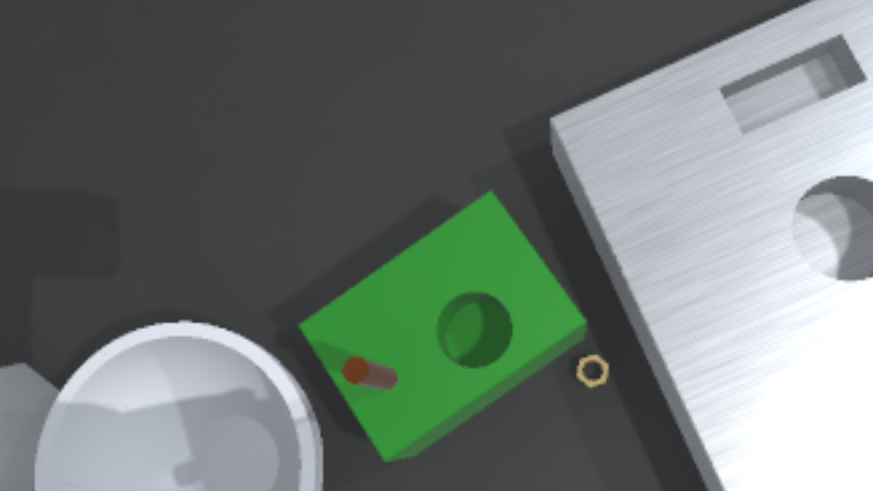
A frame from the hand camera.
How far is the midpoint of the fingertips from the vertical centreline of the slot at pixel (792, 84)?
15.1 centimetres
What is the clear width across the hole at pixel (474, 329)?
2.2 centimetres
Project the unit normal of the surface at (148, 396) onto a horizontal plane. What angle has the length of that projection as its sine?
58 deg
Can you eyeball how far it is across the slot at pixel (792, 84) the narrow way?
1.6 centimetres
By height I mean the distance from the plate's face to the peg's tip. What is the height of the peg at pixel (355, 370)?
3.3 centimetres
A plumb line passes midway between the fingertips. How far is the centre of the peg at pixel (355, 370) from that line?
5.5 centimetres
